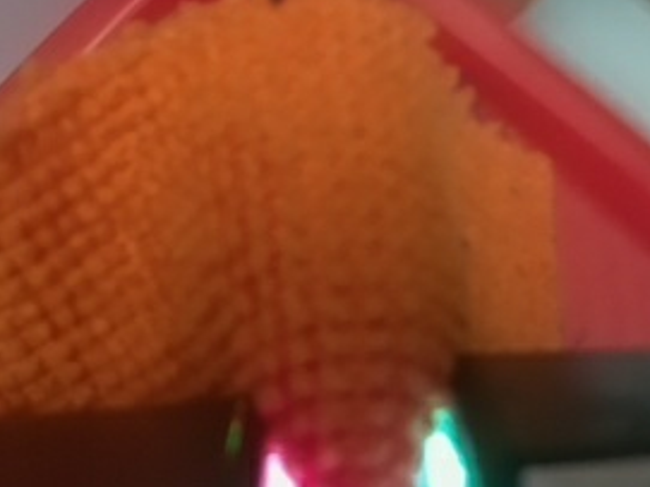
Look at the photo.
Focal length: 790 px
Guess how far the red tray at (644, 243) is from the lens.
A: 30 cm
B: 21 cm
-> B
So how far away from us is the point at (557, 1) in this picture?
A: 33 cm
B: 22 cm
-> B
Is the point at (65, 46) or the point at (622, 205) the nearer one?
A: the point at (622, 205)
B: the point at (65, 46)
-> B
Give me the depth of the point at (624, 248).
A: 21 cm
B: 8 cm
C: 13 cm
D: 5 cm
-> A
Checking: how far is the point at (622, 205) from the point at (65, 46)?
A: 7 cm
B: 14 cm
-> B
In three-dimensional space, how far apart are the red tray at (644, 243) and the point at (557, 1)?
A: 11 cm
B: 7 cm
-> B
